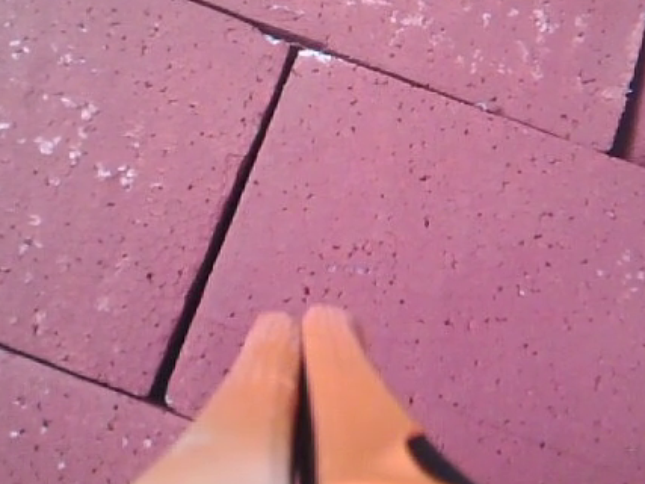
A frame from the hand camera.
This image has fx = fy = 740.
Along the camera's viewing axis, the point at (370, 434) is 8 centimeters out.
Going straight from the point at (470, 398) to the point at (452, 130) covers 8 centimeters.
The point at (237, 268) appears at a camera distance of 22 centimeters.
